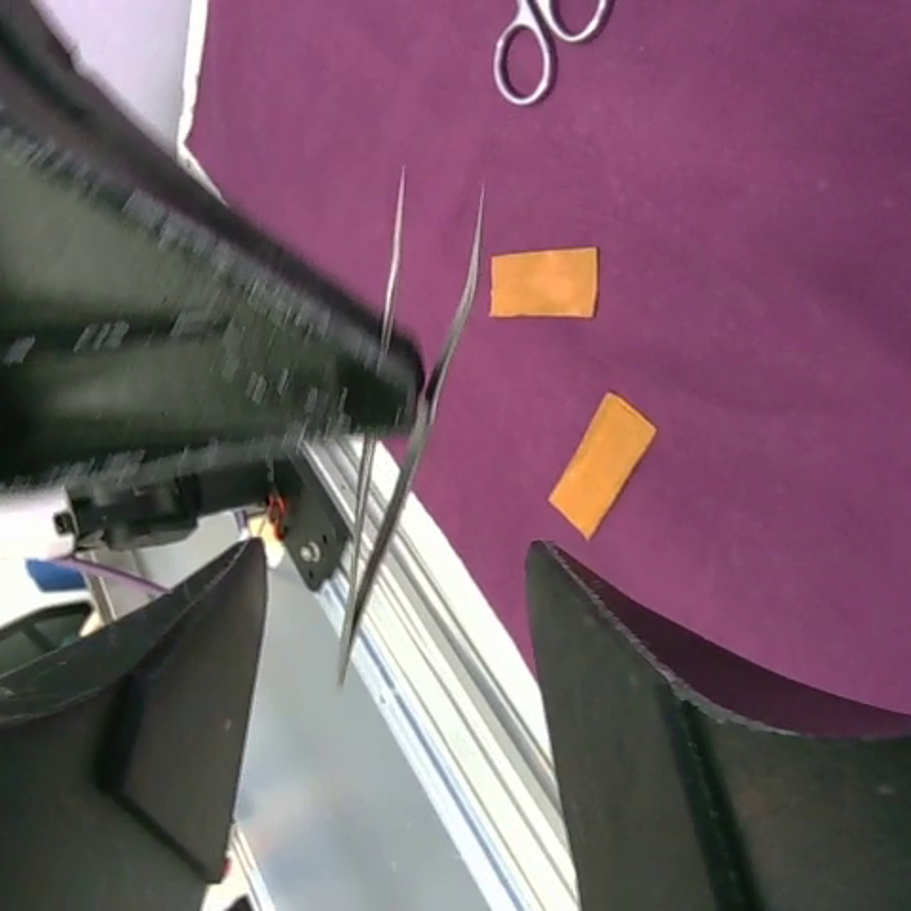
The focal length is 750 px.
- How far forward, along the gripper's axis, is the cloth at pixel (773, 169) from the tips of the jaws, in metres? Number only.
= 0.119
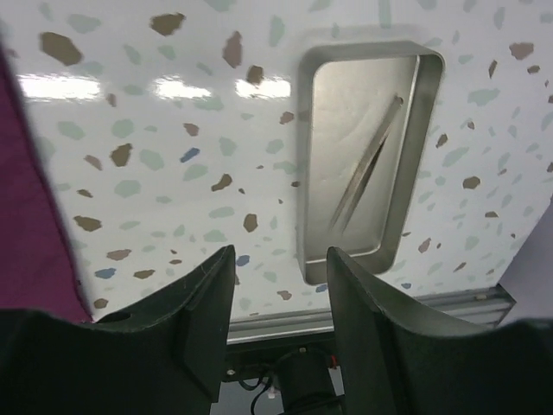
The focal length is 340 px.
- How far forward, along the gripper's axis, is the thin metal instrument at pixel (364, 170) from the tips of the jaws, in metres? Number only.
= 0.125
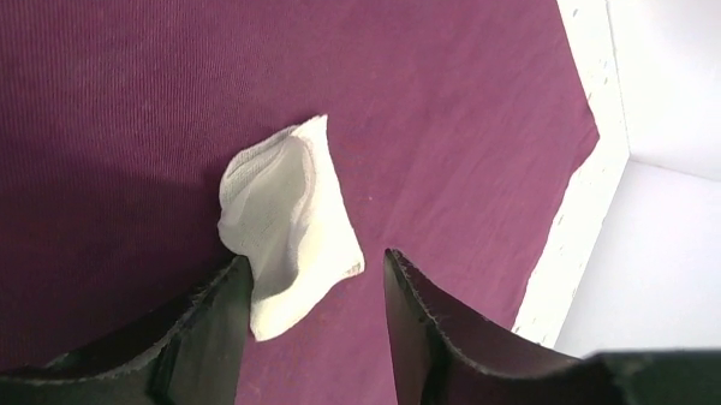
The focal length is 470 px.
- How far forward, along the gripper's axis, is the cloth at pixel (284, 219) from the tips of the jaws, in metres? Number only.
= 0.007
